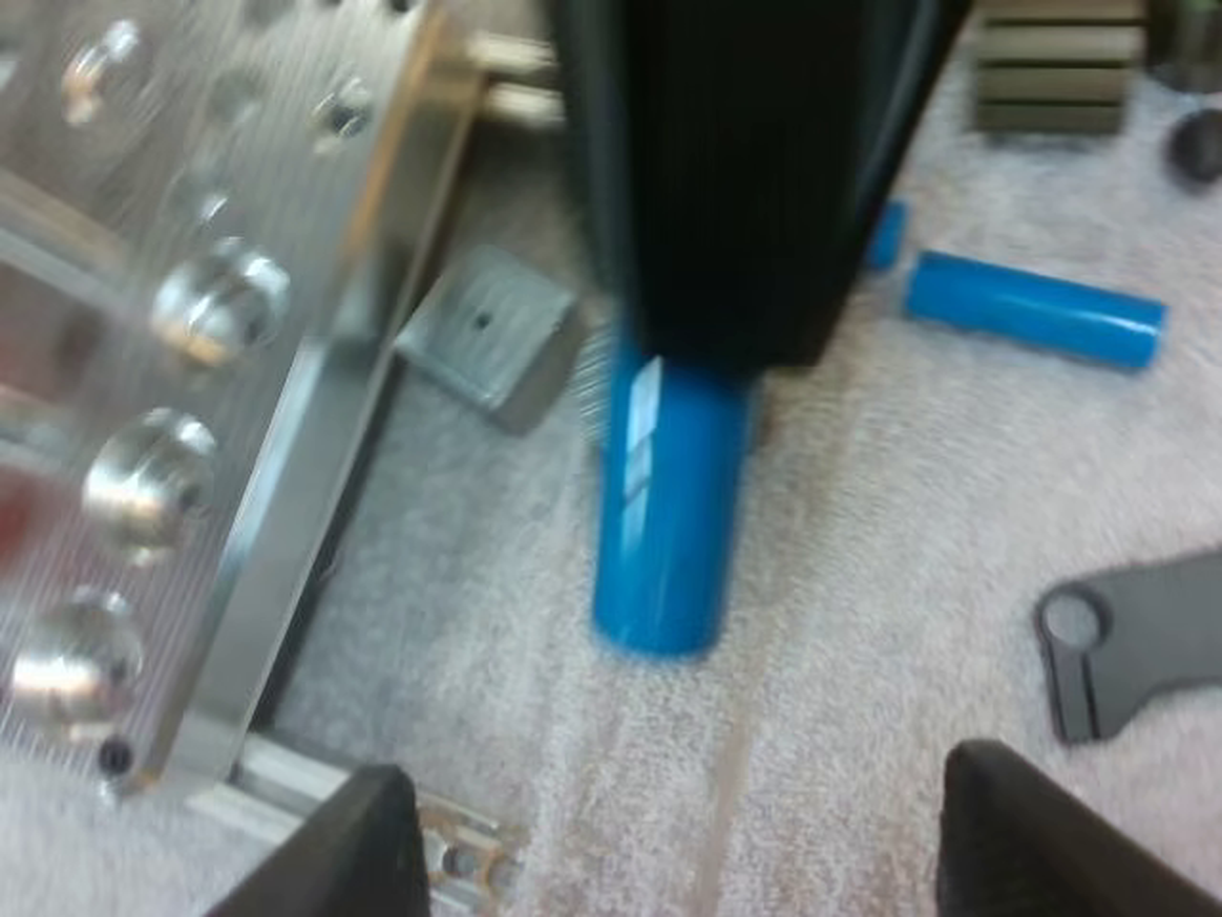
The estimated width of the held cylinder is 16 millimeters.
A straight line from the held cylinder at (x=667, y=505) to the mat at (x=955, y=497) would be 198 millimeters long.
